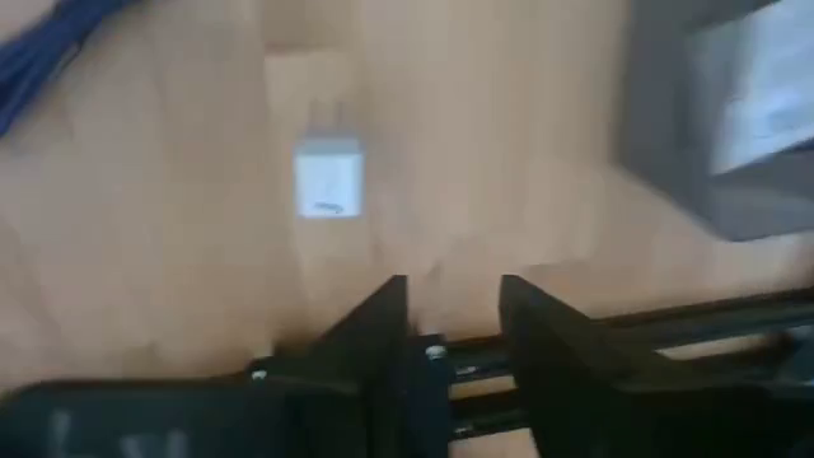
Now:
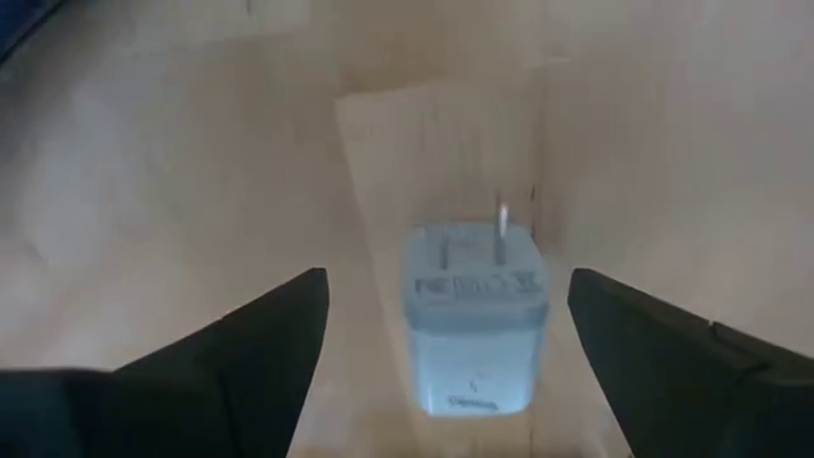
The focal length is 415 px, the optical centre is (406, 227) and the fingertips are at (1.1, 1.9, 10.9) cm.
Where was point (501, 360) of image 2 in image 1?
[340, 174]
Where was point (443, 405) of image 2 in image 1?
[312, 209]
